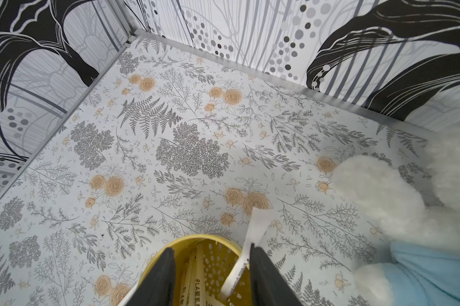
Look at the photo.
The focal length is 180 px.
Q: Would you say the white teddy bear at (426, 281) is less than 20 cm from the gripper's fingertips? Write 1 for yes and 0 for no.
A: 0
